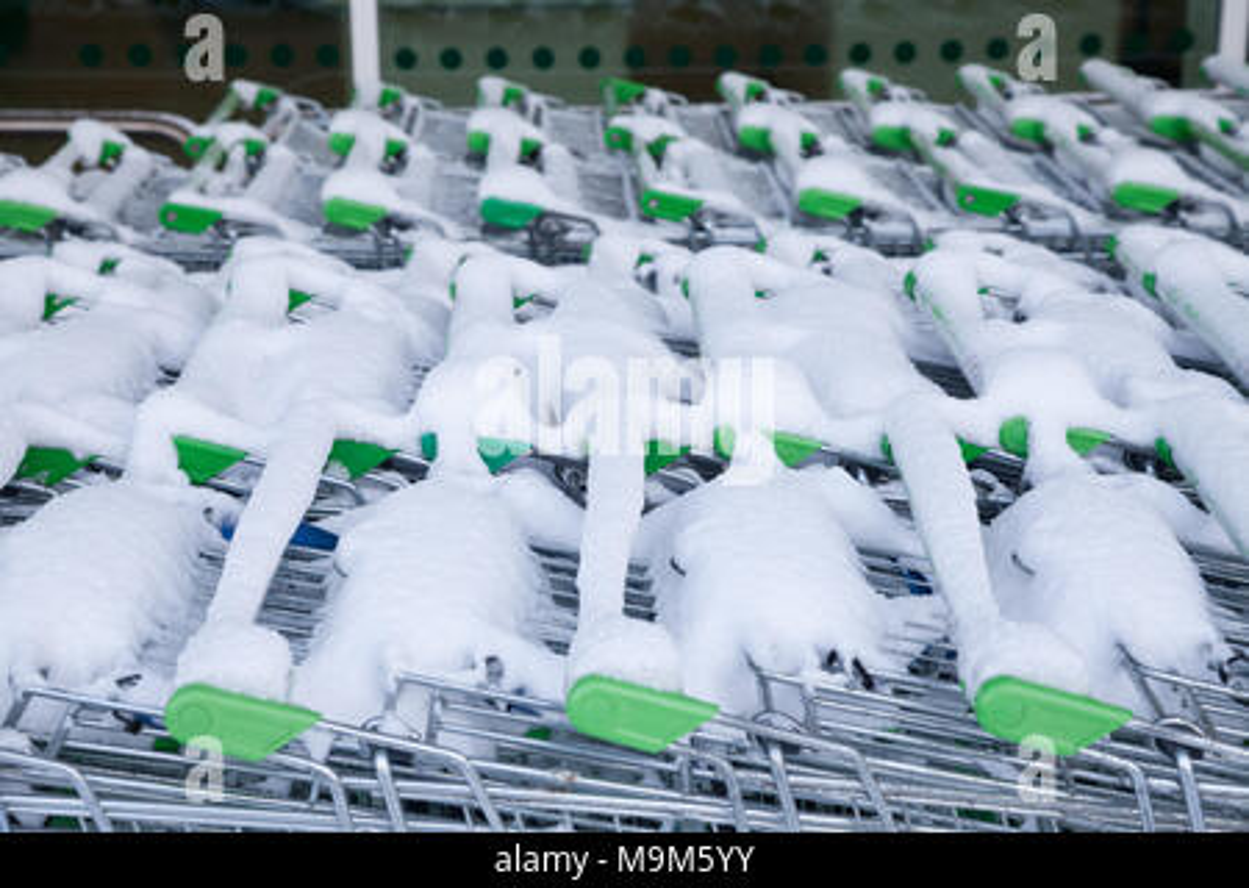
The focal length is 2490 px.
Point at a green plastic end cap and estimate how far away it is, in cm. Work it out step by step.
Position in the image: (234, 720)
Edge pixels: (165, 711), (320, 720)
Size in pixels = √((320 − 165)² + (720 − 711)²) = 155 px
True size ≈ 12.0 cm
Distance from the camera = focal length × true size ÷ size in pixels = 2490 × 12.0 ÷ 155 = 192.8 cm
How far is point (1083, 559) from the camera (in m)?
2.11
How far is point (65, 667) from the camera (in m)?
2.04
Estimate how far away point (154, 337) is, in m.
2.58
